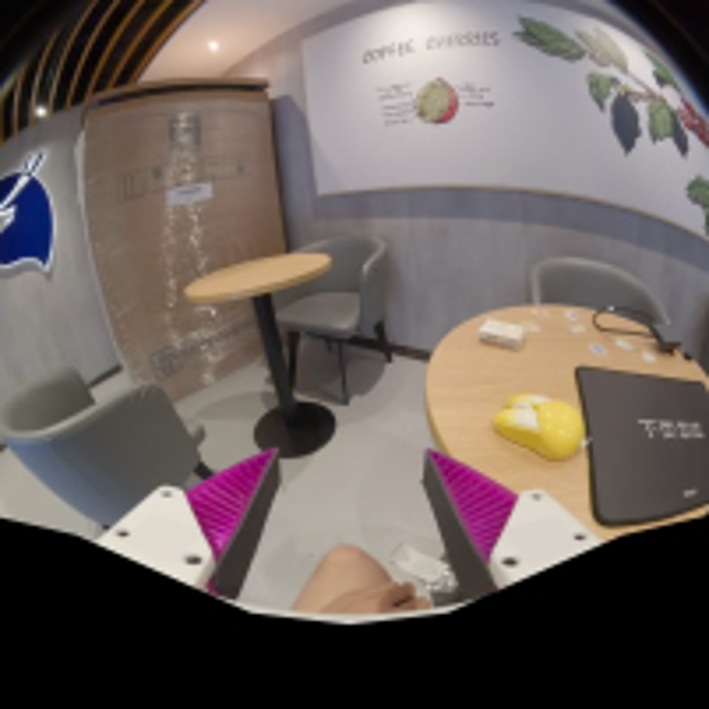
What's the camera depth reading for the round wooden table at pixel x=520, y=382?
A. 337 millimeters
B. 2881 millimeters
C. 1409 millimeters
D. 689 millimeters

A

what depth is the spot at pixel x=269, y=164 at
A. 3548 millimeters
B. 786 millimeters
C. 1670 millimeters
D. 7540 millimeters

C

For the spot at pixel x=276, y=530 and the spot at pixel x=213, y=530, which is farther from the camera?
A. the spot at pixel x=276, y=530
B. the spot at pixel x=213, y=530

A

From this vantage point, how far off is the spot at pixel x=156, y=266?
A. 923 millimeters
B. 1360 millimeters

B

